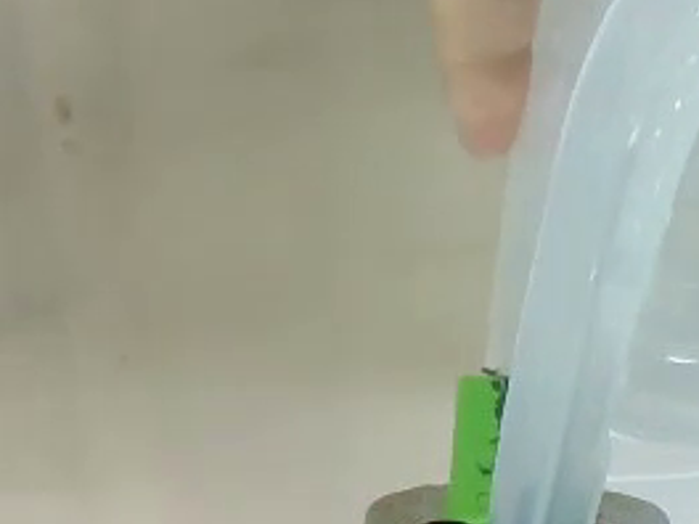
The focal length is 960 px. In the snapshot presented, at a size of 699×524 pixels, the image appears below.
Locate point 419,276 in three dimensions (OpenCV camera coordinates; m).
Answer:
(0.026, 0.005, 0.353)

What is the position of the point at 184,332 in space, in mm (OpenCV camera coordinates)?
(-62, 26, 357)

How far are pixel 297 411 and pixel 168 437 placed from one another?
53 mm

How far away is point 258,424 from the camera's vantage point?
14.75 inches

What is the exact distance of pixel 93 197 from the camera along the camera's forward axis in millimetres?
335

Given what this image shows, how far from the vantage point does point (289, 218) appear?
342 millimetres

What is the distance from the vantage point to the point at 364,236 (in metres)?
0.346

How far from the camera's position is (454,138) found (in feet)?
1.095

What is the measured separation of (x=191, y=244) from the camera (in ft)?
1.128

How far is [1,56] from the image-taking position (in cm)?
31.4

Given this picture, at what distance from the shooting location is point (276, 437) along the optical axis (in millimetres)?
378

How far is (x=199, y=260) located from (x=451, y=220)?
92 mm

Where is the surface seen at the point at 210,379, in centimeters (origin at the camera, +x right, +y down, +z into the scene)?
(-5.4, 4.5, 36.5)

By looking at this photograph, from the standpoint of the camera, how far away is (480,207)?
1.128 feet
